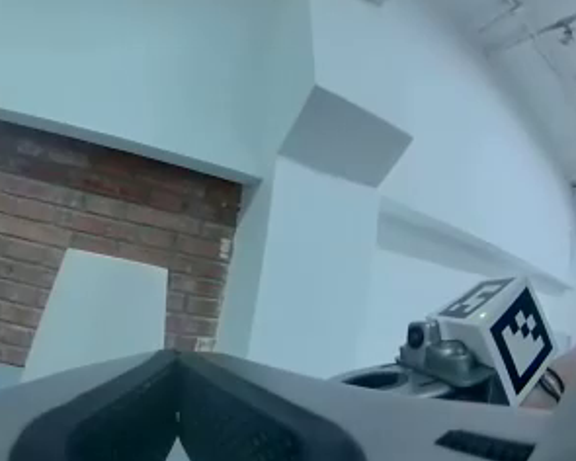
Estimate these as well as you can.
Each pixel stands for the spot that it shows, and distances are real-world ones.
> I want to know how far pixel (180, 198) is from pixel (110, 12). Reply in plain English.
Roughly 615 millimeters.
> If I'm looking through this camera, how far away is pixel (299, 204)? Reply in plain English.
Approximately 860 millimeters.
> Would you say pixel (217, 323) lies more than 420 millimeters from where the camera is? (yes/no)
Yes
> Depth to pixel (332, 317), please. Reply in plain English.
Pixel (332, 317) sits about 908 millimeters away.
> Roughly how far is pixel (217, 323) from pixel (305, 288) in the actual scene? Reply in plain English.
296 millimeters
